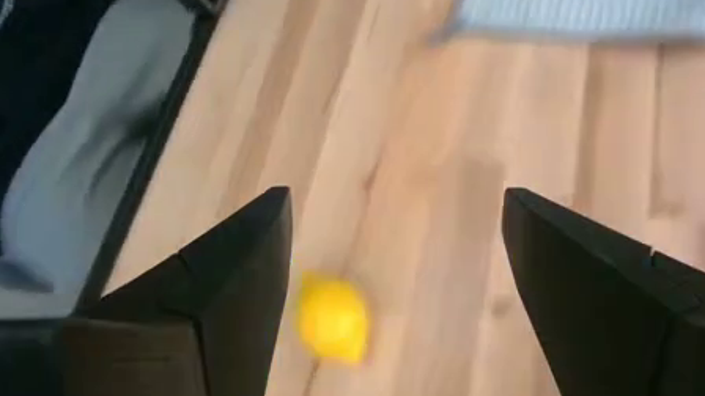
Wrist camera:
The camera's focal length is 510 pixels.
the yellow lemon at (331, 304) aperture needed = 4 centimetres
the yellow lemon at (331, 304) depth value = 29 centimetres
